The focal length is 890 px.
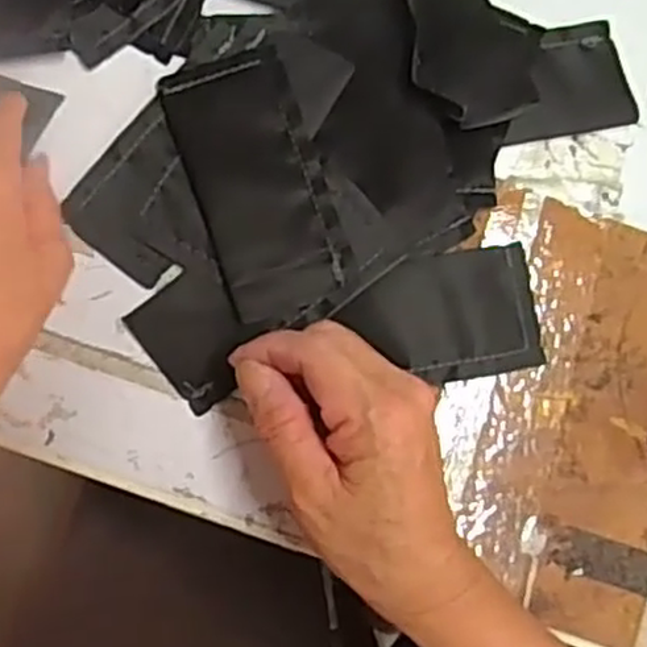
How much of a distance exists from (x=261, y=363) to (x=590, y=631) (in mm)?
185

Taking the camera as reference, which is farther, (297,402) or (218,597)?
(218,597)

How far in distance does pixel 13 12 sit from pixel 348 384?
0.717 feet

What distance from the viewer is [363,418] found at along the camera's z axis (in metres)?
0.313

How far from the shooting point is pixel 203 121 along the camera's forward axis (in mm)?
393

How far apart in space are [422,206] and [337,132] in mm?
50

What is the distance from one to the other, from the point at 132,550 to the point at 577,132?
309 mm

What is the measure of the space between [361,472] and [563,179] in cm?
18.6

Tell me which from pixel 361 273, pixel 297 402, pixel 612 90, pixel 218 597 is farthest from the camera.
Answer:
pixel 218 597

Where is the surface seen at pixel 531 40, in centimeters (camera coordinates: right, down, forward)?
(9.7, -13.3, 42.4)

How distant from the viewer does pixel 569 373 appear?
397 mm

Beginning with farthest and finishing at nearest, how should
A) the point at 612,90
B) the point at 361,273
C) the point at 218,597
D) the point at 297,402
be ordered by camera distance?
the point at 218,597 → the point at 612,90 → the point at 361,273 → the point at 297,402

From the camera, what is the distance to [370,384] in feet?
1.050

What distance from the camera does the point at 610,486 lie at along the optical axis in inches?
15.40

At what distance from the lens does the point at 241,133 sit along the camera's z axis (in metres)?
0.392

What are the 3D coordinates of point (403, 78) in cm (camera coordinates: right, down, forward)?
(3.6, -11.1, 40.4)

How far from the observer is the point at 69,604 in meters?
0.461

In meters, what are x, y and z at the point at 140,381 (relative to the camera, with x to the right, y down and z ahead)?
(-0.080, 0.025, 0.382)

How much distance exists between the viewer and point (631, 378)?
0.399 metres

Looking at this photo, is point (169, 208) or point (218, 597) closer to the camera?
point (169, 208)

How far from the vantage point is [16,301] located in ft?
1.078

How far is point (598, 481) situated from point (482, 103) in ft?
0.569

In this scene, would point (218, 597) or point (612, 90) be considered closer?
point (612, 90)
